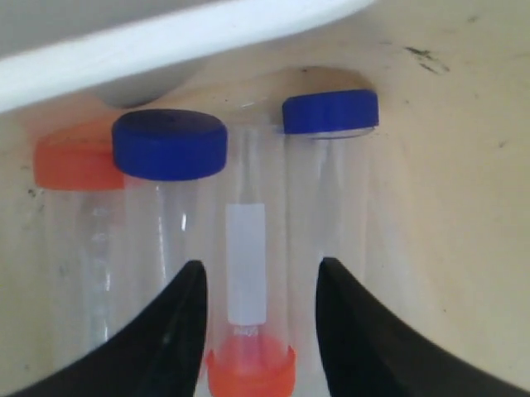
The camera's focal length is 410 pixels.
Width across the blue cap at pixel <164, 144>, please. roughly 3.2 cm
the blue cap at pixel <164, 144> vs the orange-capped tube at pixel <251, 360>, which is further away The more distant is the orange-capped tube.
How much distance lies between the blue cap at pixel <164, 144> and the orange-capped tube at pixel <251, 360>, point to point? I get 9.2 cm.
